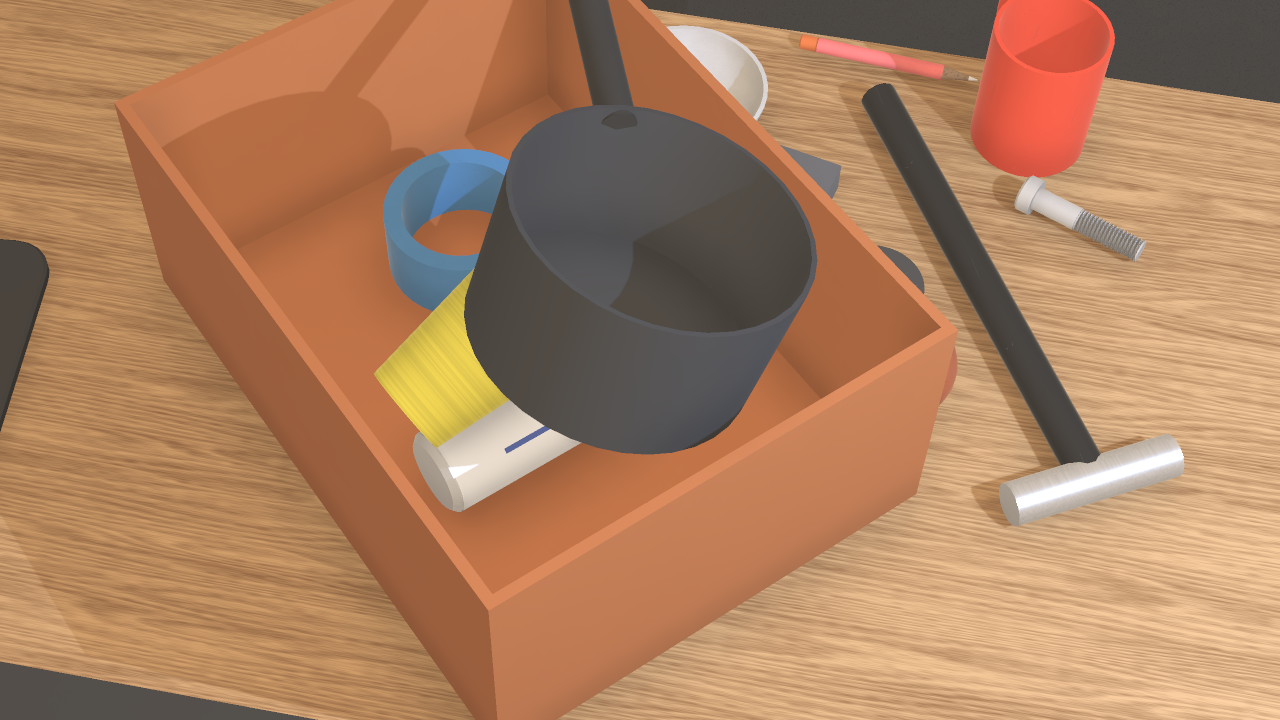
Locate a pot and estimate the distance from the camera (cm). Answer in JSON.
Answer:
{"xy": [644, 256], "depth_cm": 117.0}

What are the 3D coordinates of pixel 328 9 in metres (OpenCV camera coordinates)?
(-0.187, -0.210, 1.225)

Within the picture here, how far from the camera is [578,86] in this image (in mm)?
1361

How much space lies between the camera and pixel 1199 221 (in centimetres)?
136.5

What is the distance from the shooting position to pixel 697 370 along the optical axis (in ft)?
3.361

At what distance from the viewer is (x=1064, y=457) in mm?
1233

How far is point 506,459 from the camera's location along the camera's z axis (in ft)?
3.917

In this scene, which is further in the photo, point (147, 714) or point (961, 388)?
point (961, 388)

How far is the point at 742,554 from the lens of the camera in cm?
114.0

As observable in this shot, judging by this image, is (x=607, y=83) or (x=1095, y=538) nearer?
(x=607, y=83)

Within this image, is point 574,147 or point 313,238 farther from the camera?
point 313,238

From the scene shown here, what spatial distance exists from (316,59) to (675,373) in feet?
1.195

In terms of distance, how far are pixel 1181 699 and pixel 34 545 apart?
26.49 inches

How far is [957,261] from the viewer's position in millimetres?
1316

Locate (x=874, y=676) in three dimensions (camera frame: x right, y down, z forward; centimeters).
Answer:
(13.4, 18.1, 116.7)

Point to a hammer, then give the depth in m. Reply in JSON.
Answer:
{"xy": [1016, 345], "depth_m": 1.273}

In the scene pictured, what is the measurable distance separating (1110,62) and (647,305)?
2.965 ft

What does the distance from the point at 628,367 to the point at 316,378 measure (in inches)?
6.83

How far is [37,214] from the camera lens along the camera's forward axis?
134.7cm
